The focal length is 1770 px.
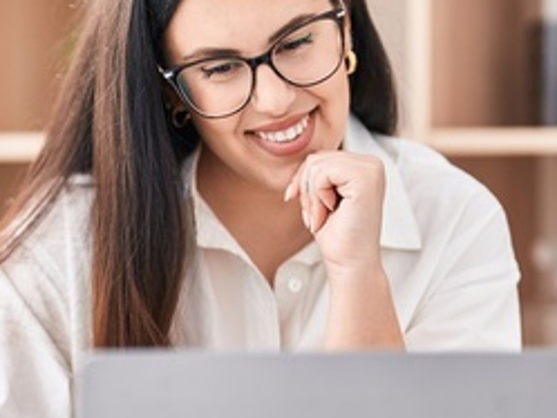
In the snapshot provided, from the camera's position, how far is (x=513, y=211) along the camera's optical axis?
3.15 meters

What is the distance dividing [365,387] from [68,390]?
2.12ft

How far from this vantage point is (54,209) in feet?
6.27

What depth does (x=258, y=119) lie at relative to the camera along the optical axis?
6.08 feet

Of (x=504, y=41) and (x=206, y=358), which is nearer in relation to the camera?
(x=206, y=358)

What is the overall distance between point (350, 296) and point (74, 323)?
292 millimetres

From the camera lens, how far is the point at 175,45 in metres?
1.88

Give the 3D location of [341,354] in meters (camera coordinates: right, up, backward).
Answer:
(0.04, -0.10, -1.17)

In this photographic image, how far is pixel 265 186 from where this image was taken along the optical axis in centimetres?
201

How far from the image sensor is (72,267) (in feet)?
6.11

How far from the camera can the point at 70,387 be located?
176 centimetres

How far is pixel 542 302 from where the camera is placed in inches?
124

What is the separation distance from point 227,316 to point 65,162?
25 centimetres

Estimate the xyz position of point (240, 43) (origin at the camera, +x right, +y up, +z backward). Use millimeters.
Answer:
(-39, 168, -1817)

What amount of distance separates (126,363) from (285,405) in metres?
0.11

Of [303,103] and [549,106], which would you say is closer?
[303,103]

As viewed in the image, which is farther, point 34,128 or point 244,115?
point 34,128

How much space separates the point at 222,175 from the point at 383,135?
209mm

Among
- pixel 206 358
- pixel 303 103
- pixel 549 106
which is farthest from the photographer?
pixel 549 106

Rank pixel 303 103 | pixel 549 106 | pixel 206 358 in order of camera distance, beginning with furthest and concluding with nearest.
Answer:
pixel 549 106, pixel 303 103, pixel 206 358

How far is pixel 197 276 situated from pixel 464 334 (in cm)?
30

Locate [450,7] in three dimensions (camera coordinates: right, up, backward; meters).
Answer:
(0.28, 0.33, -3.00)

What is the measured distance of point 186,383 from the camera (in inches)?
45.3
